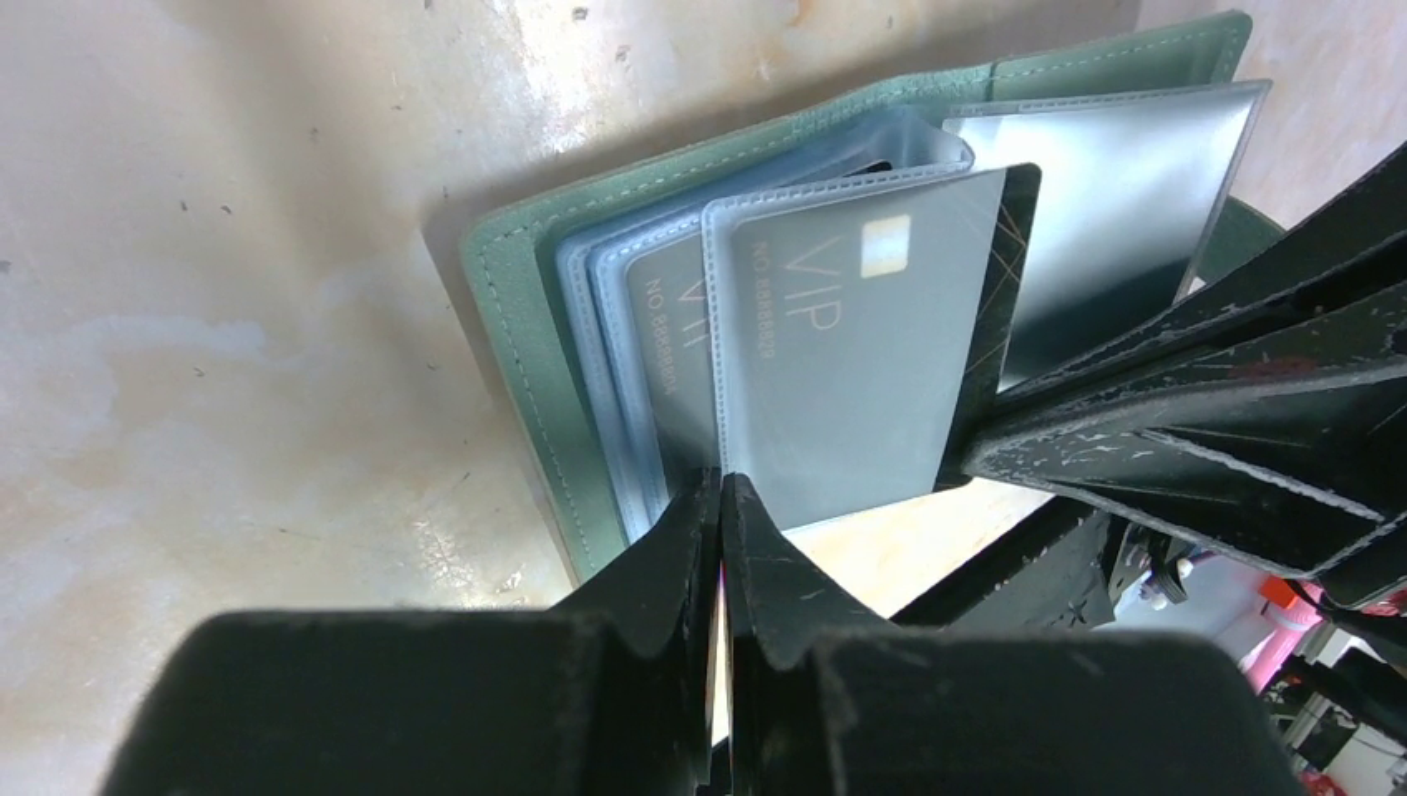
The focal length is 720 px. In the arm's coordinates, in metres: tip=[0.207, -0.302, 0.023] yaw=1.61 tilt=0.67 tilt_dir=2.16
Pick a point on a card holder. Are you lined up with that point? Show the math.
Card holder: at (1175, 57)
Going straight down, the gripper lands at: (682, 461)
Error right in the image ≈ 0.098 m
Error up in the image ≈ 0.079 m
Image right, in the arm's axes = (cos(yaw), sin(yaw)) = (cos(1.61), sin(1.61)) = (-0.039, 0.999)
Image up, in the arm's axes = (-sin(yaw), cos(yaw)) = (-0.999, -0.039)
Move = error right × image right + error up × image up = 0.098 × (-0.039, 0.999) + 0.079 × (-0.999, -0.039) = (-0.083, 0.095) m
Goal = tip + move = (0.207, -0.302) + (-0.083, 0.095) = (0.124, -0.207) m
Length of the move = √((-0.083)² + 0.095²) = 0.126 m
Lined up (within 0.02 m)? 0.126 ≥ 0.02, so no
